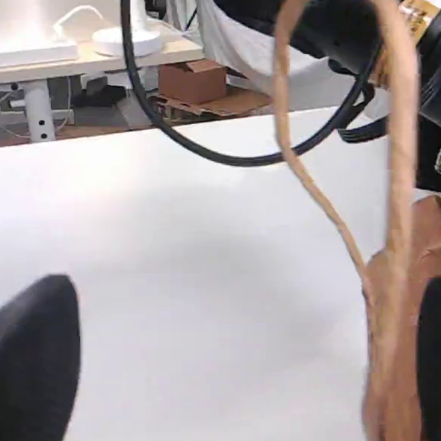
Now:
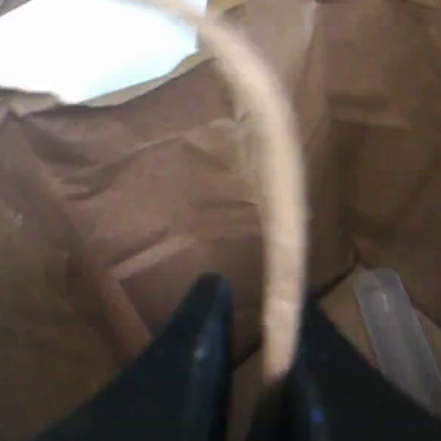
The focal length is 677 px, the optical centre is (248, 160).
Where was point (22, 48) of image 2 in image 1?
[118, 165]
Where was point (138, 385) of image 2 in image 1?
on the gripper
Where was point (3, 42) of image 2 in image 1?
[100, 155]
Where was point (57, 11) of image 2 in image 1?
[156, 145]
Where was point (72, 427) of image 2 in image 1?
on the gripper
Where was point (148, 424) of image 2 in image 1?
on the gripper
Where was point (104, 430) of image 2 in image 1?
on the gripper
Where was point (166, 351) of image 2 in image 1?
on the gripper
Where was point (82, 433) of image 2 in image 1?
on the gripper
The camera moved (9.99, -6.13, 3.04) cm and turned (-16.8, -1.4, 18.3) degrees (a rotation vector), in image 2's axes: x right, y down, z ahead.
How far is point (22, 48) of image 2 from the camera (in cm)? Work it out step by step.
In image 1: (118, 165)
Lens distortion: small
Corrected for the turn = (118, 165) rotated by (16.8, 1.4, -18.3) degrees = (107, 5)
Shift in x = 107 - 22 = 85 px
Pixels from centre = 107 - 248 = -141 px
Depth = (focal length * move right - pixels from centre * move ahead) / shift = (677 * 9.99 - (-141) * 3.04) / 85 = (6763.23 - (-428.64)) / 85 = 7191.87 / 85 = 84.6 cm
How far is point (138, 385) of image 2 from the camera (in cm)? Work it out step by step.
In image 1: it moves with the camera, so can't triangulate
Depth by eye ~ 7.9 cm
